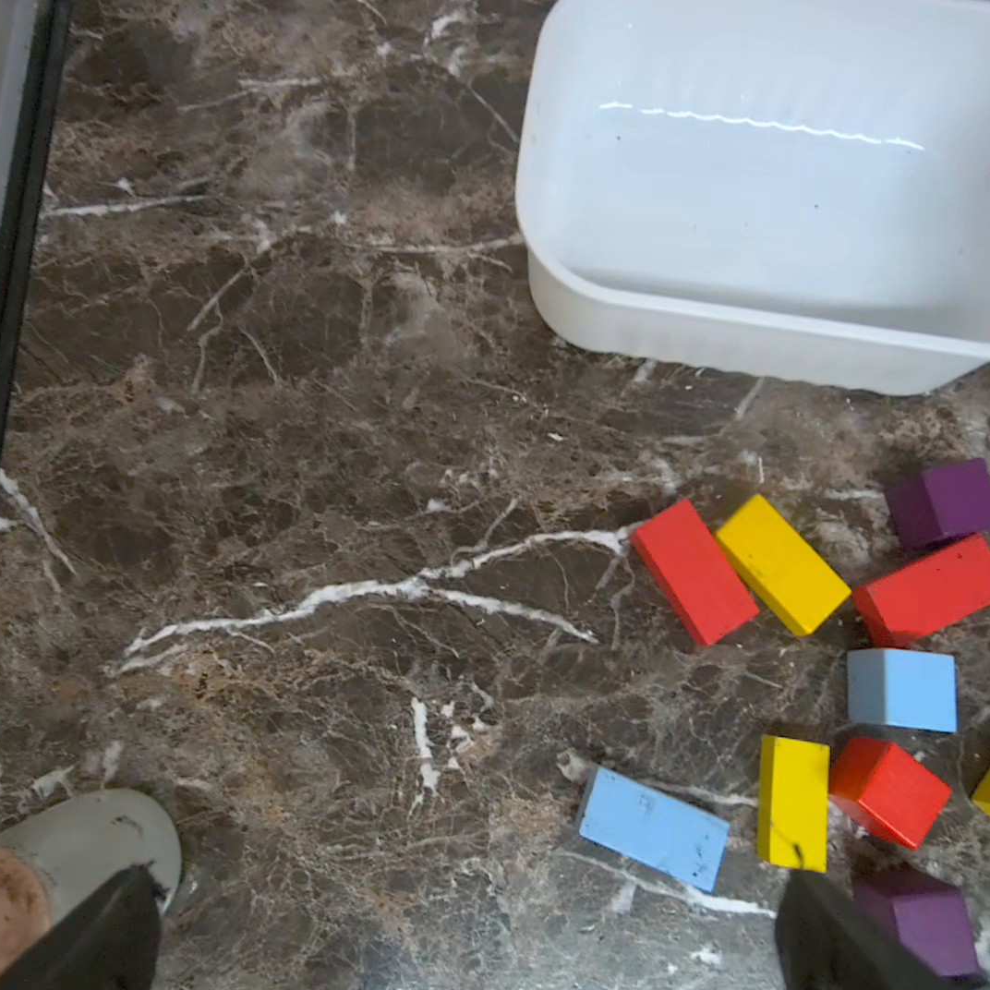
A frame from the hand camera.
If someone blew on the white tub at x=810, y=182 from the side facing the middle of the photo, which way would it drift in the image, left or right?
right
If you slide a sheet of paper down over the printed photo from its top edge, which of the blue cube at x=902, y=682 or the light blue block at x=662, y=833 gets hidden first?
the blue cube
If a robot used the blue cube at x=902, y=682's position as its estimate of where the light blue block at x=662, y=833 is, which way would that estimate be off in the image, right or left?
right
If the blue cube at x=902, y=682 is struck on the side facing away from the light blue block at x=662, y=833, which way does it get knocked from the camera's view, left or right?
left
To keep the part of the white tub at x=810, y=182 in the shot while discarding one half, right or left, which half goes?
left
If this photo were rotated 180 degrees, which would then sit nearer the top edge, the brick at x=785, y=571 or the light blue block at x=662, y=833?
the light blue block
